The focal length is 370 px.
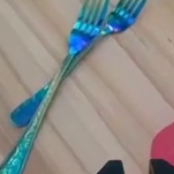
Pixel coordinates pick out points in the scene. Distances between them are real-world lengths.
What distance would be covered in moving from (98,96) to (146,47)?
0.067m

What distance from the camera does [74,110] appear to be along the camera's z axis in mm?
334

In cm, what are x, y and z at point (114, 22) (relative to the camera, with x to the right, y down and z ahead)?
(2.7, -6.2, 36.4)

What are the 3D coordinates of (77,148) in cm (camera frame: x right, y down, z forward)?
(-0.8, 5.3, 32.0)

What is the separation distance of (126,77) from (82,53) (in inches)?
1.86

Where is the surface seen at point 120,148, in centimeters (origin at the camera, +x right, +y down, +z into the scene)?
(2.9, 5.2, 31.6)

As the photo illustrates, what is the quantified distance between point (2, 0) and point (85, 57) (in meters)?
0.108

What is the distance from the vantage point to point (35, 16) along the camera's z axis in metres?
0.377

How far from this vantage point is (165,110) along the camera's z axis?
327mm

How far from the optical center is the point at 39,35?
1.208ft

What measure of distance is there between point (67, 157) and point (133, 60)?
4.26 inches

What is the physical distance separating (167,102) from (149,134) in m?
0.034

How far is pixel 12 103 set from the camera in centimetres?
34.2

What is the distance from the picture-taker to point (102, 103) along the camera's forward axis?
1.098 ft

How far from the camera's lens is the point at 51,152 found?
0.320m

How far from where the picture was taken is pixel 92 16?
0.368m

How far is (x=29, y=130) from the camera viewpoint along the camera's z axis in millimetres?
327
